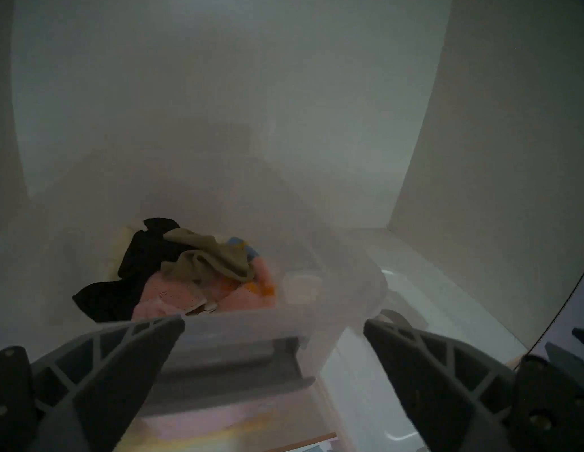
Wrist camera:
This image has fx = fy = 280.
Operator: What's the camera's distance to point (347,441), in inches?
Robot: 11.0 in.
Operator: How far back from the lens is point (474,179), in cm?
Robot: 62.5 cm.
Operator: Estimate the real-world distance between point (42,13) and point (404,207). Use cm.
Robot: 98.3 cm.
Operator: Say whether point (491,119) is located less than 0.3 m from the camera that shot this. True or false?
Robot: False.
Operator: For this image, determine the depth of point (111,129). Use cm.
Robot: 50.9 cm.
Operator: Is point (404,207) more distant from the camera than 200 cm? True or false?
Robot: False.
